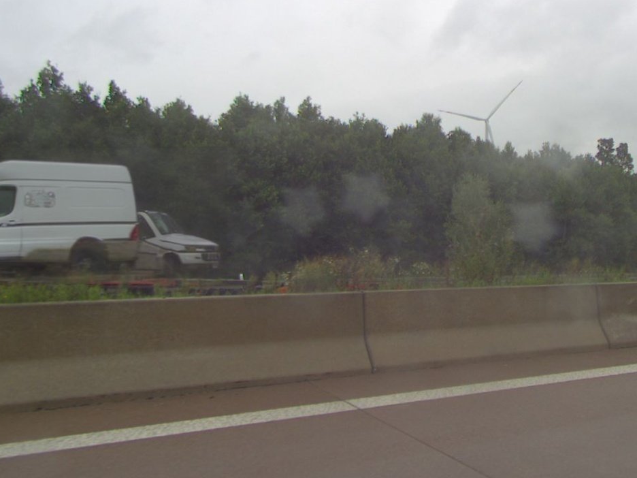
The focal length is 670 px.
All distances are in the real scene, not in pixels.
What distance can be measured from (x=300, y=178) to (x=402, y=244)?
37.0 feet

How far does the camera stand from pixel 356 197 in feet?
194

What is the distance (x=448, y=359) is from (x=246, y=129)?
50829 mm

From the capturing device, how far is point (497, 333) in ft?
25.5

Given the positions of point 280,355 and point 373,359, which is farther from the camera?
point 373,359

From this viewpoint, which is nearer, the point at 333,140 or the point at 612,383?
the point at 612,383

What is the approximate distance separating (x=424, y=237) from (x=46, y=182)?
4764 centimetres

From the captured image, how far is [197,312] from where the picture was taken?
6.42 m

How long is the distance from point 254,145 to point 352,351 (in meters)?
51.5

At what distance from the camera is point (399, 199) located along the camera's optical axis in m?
60.6

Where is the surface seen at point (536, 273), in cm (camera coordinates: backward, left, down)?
(-852, -285, 43)

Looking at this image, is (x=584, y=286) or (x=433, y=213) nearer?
(x=584, y=286)

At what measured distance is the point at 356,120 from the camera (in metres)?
66.4

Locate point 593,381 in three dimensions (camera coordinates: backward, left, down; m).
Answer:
(-6.46, -2.75, 1.37)

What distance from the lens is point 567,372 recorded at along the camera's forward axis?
6.72 meters

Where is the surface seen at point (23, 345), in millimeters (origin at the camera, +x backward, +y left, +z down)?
(-5781, 2382, 832)

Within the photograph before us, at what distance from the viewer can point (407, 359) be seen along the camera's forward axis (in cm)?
713

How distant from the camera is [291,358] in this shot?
658 centimetres

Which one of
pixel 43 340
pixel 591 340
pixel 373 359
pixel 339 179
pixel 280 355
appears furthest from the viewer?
pixel 339 179

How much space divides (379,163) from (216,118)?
1517cm

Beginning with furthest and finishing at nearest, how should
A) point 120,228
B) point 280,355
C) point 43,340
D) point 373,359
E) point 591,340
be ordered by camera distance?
point 120,228, point 591,340, point 373,359, point 280,355, point 43,340

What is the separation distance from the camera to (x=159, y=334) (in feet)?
20.4

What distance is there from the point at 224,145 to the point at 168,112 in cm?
530
